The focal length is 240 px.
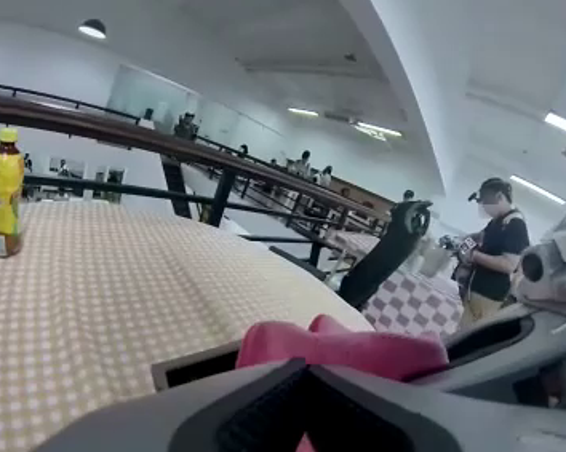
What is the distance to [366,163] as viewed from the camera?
7105 millimetres

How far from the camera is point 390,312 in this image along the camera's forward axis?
4.829 feet

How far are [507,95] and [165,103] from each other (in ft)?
26.275

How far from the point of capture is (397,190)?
6683 millimetres

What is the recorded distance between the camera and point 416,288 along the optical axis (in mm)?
1398

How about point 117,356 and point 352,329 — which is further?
point 352,329

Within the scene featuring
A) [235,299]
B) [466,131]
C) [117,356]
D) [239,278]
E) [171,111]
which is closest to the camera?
[117,356]

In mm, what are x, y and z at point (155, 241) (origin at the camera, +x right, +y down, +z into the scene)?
(-314, 36, 564)

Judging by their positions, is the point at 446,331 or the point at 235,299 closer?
the point at 235,299

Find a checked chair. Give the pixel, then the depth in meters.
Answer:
(418, 305), 1.353 meters

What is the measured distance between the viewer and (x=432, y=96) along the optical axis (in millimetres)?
2606

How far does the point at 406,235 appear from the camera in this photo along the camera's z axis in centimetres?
96.9

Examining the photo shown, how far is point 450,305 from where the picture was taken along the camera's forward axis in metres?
1.192

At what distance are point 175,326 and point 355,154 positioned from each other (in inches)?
302.73

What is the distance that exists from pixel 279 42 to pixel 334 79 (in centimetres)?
159.0

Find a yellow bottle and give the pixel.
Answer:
(3, 190)

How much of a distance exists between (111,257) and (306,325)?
1.386 feet

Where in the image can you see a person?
[493, 241]

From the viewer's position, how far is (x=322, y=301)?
0.602 m

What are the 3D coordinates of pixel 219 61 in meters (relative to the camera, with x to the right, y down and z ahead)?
(-1.866, -4.747, 6.254)
